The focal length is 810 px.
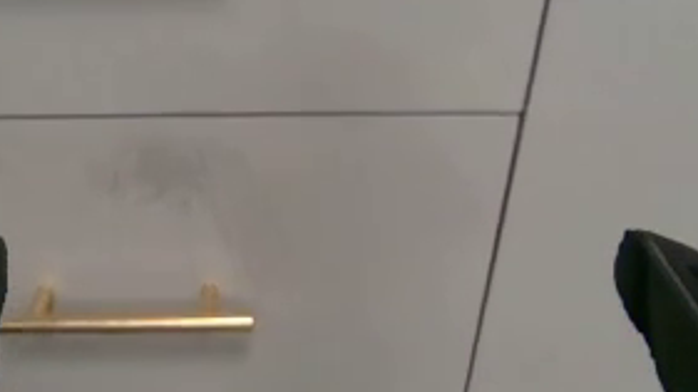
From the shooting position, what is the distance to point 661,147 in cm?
45.9

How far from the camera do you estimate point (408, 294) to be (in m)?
0.508

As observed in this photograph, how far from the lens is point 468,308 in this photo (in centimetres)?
52.1

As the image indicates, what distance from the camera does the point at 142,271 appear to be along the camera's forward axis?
1.543ft

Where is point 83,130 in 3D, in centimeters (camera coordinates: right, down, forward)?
(-13.6, -3.4, 40.7)

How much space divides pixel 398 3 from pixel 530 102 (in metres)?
0.091

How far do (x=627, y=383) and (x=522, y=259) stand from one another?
0.154 m

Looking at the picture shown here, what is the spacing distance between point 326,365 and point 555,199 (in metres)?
0.184

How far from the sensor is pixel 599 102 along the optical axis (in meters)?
0.436

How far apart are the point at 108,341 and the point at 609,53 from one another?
332mm

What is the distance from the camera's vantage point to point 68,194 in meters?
0.430

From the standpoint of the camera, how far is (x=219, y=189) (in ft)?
1.449

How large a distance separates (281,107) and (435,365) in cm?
23.1

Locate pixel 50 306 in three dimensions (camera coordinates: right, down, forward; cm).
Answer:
(-18.2, 6.7, 47.6)

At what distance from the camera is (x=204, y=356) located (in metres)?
0.522

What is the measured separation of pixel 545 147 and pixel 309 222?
13.3 cm

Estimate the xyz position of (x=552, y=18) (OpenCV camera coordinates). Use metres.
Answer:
(0.094, -0.082, 0.404)

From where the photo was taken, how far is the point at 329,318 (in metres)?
0.514
